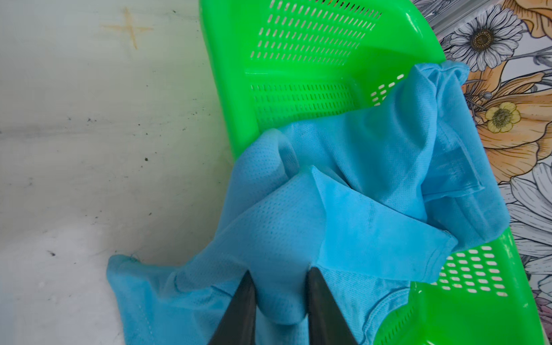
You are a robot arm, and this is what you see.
1. Is pixel (260, 260) farther from the camera than pixel (430, 38), or is it the other way around?
Pixel (430, 38) is further away.
2. I'd like the distance from the camera to pixel (370, 213).
Depth: 20.7 cm.
3. Could you estimate how far pixel (480, 148) is from the camera?
Pixel (480, 148) sits about 22.6 cm away.
4. What's the range from the camera to pixel (159, 88)?
It's 18.6 cm away.
